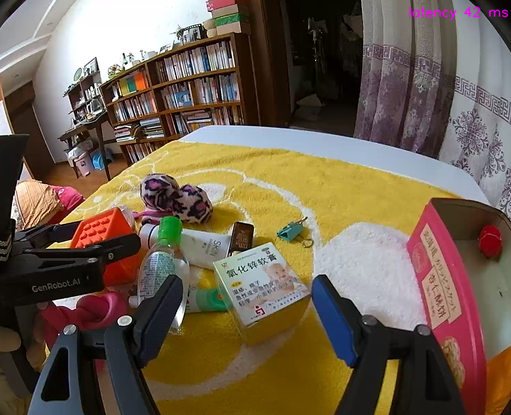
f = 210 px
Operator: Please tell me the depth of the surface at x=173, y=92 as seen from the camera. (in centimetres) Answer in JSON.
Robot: {"estimate_cm": 144.1}
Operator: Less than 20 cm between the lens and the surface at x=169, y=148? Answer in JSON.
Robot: {"estimate": false}
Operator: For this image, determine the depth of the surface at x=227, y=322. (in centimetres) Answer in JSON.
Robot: {"estimate_cm": 14.1}
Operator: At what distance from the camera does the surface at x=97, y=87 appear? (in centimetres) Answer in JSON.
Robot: {"estimate_cm": 161.8}
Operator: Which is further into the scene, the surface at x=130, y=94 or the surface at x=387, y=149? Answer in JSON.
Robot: {"estimate": "surface at x=130, y=94"}
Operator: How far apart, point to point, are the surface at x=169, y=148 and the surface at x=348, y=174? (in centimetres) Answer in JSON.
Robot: {"estimate_cm": 39.5}
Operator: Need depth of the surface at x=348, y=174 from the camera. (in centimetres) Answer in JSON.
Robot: {"estimate_cm": 29.8}
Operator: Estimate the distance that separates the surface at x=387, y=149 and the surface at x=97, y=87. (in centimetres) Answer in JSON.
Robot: {"estimate_cm": 276.0}
